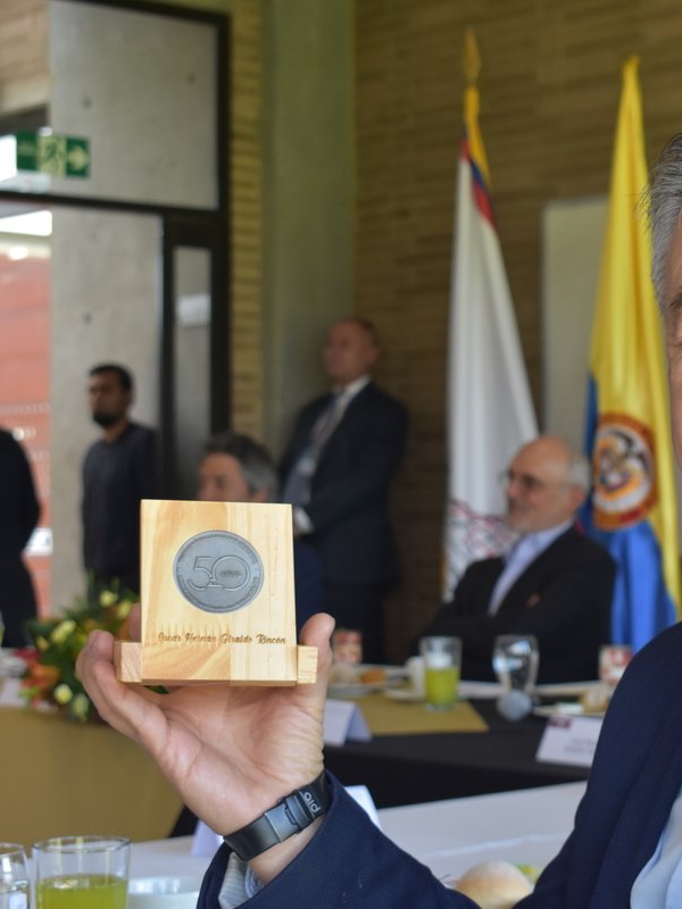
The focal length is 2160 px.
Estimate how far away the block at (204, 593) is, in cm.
122.9
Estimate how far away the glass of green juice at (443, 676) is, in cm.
385.0
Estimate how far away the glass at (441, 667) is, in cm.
385.0
